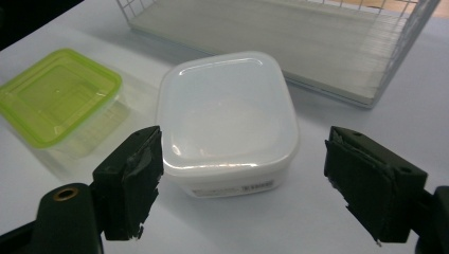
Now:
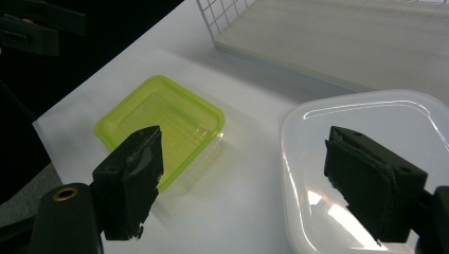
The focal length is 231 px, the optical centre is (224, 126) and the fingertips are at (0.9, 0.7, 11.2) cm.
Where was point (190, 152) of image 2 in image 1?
[85, 111]
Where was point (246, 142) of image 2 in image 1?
[149, 108]
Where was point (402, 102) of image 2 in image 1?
[251, 59]
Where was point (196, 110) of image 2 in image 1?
[97, 77]
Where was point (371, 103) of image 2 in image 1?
[230, 60]
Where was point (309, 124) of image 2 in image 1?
[184, 78]
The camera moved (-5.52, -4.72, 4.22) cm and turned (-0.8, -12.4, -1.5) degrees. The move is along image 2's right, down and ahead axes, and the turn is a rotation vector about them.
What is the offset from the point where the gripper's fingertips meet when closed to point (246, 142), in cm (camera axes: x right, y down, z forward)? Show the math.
Same point in image 1: (149, 108)
Lens distortion: small
Corrected for the turn = (149, 108) rotated by (0.8, 12.4, 1.5) degrees = (202, 104)
Shift in x = 202 − 246 = -44 px
Pixels from centre = 202 − 224 = -22 px
Depth = (focal length × move right − pixels from centre × move ahead) ÷ shift = (231 × (-5.52) − (-22) × 4.22) ÷ (-44) = (-1275.12 − (-92.84)) ÷ (-44) = -1182.28 ÷ (-44) = 26.9 cm
Right of the camera = (x − centre x) × depth ÷ focal length = (246 − 224) × 26.9 ÷ 231 = 2.6 cm
Down from the camera = (y − centre y) × depth ÷ focal length = (142 − 126) × 26.9 ÷ 231 = 1.9 cm
Offset = (right, down, depth) − fingertips = (2.6, 1.9, 26.9) − (0.9, 0.7, 11.2) = (1.7, 1.2, 15.7) cm
Is that point where the fingertips would close? no
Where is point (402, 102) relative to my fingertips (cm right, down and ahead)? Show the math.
Same point in image 1: (251, 59)
Lens distortion: small
Corrected for the turn = (251, 59) rotated by (0.8, 12.4, 1.5) degrees = (306, 53)
Shift in x = 306 − 402 = -96 px
Pixels from centre = 306 − 224 = 82 px
Depth = (focal length × move right − pixels from centre × move ahead) ÷ shift = (231 × (-5.52) − 82 × 4.22) ÷ (-96) = (-1275.12 − 346.04) ÷ (-96) = -1621.16 ÷ (-96) = 16.9 cm
Right of the camera ≈ 13.2 cm
Down from the camera ≈ -1.8 cm
Offset = (right, down, depth) − fingertips = (13.2, -1.8, 16.9) − (0.9, 0.7, 11.2) = (12.3, -2.5, 5.7) cm
Is that point where the fingertips would close? no
